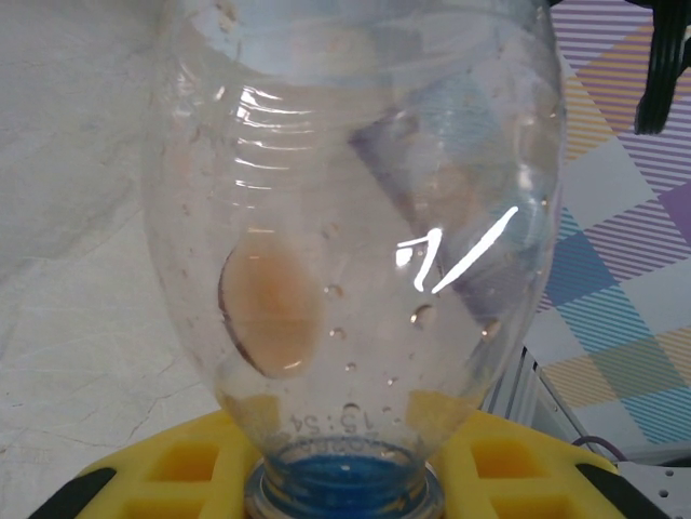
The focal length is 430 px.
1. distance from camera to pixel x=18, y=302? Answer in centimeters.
25.4 centimeters
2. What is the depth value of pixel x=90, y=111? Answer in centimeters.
33.9 centimeters
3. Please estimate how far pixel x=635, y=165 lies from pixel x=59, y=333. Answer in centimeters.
59.3 centimeters
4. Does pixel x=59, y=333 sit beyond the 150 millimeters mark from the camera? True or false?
true
